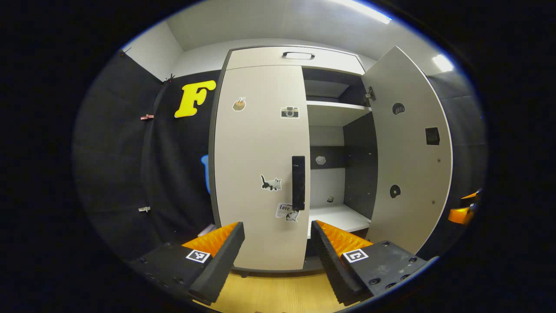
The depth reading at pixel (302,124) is 35.6 cm.
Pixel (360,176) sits 50.3 cm from the camera.
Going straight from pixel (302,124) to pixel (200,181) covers 72.7 cm.
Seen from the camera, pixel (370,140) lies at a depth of 41.9 cm.
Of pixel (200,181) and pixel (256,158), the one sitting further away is pixel (200,181).
